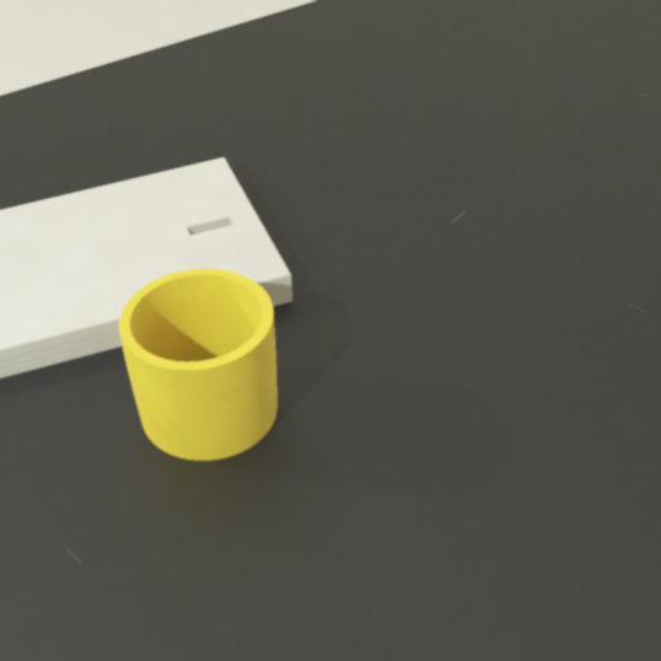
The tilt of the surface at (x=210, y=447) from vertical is 3°.
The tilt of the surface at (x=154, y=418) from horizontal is 88°.
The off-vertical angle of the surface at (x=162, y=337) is 2°.
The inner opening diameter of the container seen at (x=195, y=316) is 38 mm.
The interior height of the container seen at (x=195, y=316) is 36 mm.
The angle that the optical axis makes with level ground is 42°.
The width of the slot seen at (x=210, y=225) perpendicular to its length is 6 mm.
